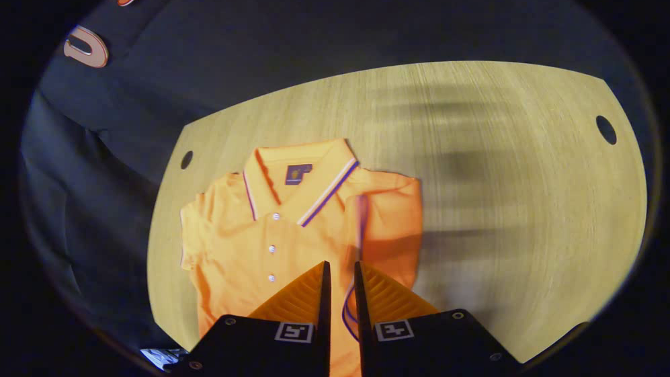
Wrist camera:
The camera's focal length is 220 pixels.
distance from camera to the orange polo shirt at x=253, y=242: 265 millimeters
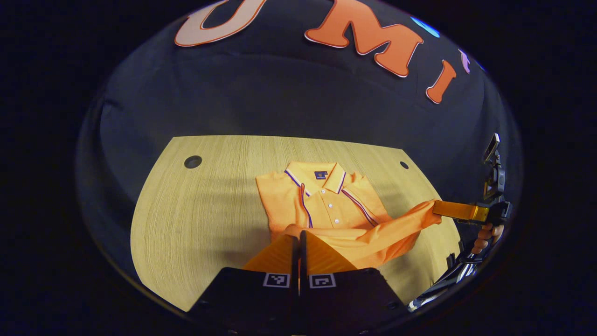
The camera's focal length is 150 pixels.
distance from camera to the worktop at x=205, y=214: 238 millimeters
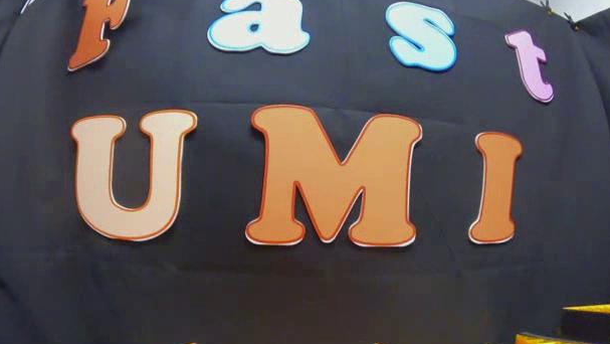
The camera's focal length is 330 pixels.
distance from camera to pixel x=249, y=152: 563 millimeters
